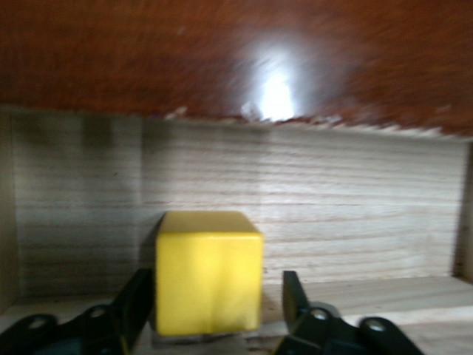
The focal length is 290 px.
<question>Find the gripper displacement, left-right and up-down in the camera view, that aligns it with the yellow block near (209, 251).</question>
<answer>0.1 inches to the left, 1.3 inches up</answer>
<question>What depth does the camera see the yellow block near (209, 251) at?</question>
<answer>4.9 inches</answer>
